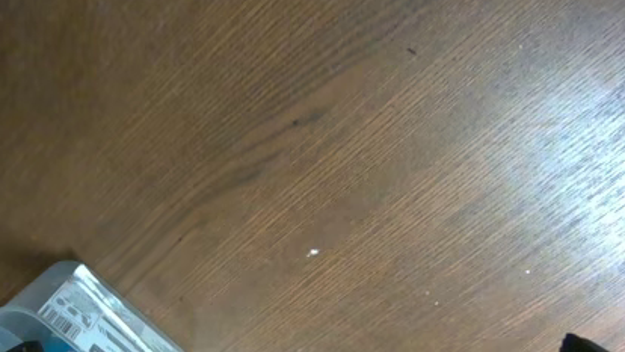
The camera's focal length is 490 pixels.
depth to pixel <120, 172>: 287 mm
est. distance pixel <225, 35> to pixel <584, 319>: 286 mm
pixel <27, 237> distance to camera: 297 mm
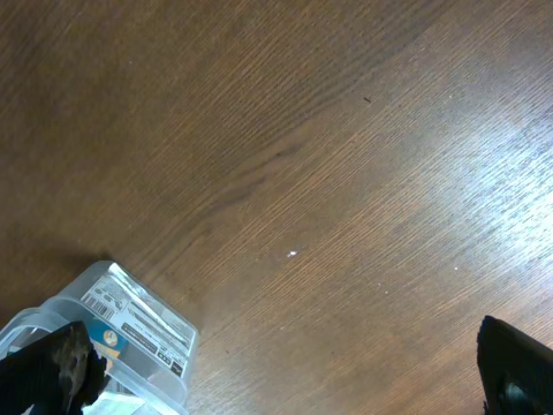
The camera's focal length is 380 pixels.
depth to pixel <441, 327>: 326 mm
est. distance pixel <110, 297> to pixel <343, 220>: 185 mm
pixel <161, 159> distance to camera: 282 mm
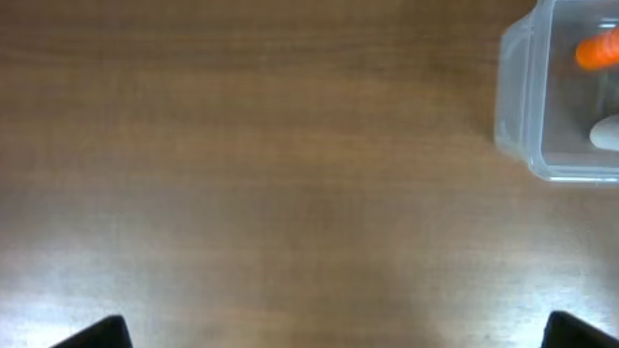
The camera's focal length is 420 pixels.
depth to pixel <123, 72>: 386 mm
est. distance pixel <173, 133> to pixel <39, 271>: 186 mm
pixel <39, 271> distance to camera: 411 mm
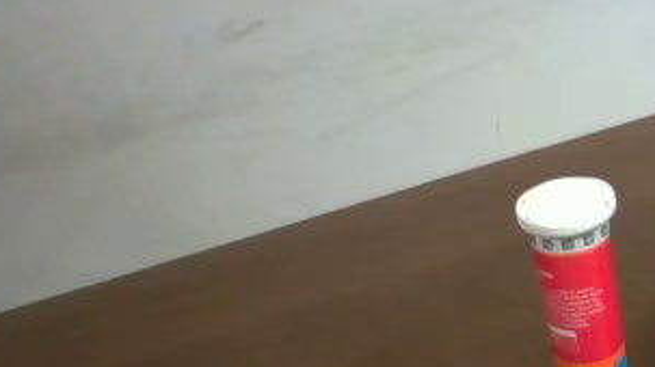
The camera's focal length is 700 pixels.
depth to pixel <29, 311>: 652 mm
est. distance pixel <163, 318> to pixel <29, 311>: 164 mm
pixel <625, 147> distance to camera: 574 mm
